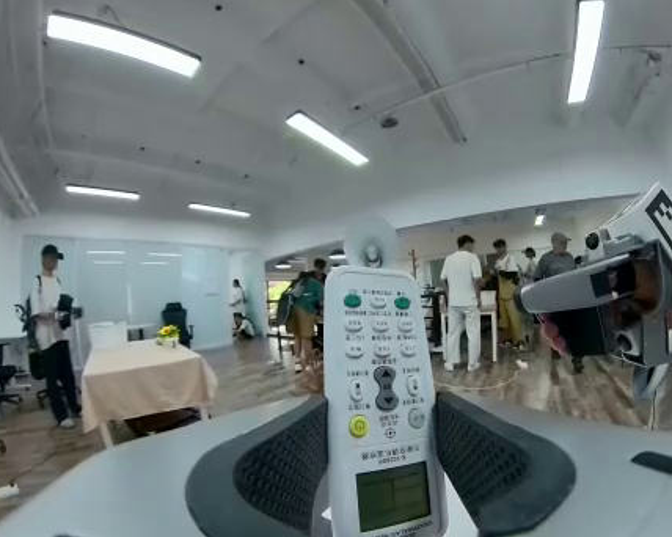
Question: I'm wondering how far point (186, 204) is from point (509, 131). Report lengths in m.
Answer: 6.28 metres

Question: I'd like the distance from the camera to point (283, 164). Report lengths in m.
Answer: 4.58 metres

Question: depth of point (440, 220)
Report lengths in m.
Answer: 3.43 metres

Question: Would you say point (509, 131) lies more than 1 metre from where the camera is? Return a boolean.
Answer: true

